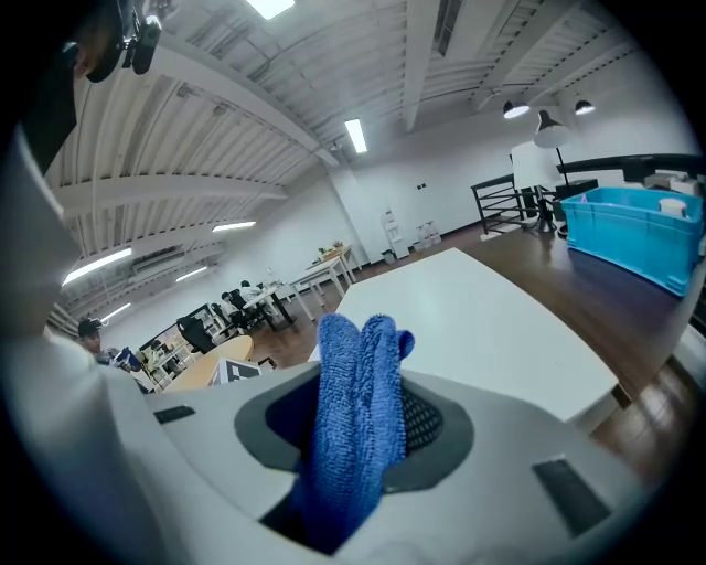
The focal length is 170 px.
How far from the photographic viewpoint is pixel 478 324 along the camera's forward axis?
0.980 ft

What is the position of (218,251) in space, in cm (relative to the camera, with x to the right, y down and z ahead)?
(-436.4, -91.2, 442.0)

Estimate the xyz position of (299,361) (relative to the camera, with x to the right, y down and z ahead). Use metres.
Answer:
(-0.655, 0.974, 1.797)

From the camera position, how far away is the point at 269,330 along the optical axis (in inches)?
124.65

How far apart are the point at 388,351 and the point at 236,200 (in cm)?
439.7

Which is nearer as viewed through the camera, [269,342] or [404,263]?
[269,342]

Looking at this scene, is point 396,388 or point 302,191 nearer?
point 396,388

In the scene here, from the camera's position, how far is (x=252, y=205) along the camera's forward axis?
12.218ft

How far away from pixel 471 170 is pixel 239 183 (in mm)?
4815

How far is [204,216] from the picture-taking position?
2790 millimetres

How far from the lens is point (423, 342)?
0.34m

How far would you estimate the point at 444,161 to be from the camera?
293.1 cm

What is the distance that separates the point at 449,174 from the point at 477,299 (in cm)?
397.0

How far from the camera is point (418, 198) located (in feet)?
11.05

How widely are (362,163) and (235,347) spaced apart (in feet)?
13.20

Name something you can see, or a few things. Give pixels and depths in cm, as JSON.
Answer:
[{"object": "folded blue cloth", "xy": [350, 363], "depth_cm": 7.7}]

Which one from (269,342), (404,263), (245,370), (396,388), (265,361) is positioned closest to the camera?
(396,388)

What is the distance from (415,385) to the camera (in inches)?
2.65
